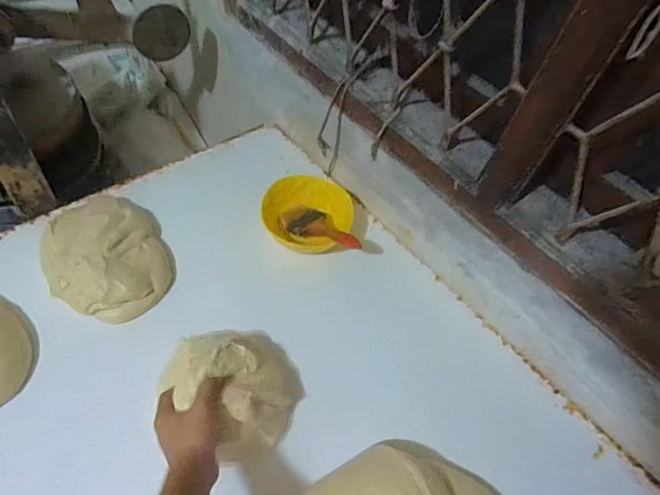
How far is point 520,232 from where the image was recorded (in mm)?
658

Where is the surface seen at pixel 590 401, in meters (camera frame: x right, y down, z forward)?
(0.400, 0.236, 0.708)

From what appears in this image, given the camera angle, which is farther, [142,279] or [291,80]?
[291,80]

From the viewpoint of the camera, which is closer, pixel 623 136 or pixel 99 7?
pixel 623 136

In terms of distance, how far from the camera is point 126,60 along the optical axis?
127.8 cm

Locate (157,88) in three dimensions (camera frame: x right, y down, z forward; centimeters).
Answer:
(-48.1, -44.5, 128.9)

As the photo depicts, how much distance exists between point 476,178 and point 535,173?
0.097 m

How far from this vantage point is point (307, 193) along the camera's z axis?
0.837m

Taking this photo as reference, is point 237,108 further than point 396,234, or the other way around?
point 237,108

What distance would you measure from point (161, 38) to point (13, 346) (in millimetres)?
639

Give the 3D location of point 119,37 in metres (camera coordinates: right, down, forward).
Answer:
(-0.392, -0.392, 0.860)

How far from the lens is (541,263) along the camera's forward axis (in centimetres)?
65.4

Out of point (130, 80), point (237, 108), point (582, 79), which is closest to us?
point (582, 79)

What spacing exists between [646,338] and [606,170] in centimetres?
22.9

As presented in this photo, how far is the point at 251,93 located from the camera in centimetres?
102.3

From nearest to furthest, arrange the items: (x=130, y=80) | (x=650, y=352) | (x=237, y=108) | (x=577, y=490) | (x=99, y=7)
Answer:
(x=650, y=352)
(x=577, y=490)
(x=99, y=7)
(x=237, y=108)
(x=130, y=80)

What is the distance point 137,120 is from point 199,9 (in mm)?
381

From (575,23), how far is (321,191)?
0.470m

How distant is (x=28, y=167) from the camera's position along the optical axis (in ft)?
2.358

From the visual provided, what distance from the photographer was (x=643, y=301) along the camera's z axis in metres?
0.588

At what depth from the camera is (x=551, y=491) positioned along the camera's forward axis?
687mm

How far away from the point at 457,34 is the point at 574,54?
15.6 centimetres

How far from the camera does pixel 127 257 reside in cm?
72.1
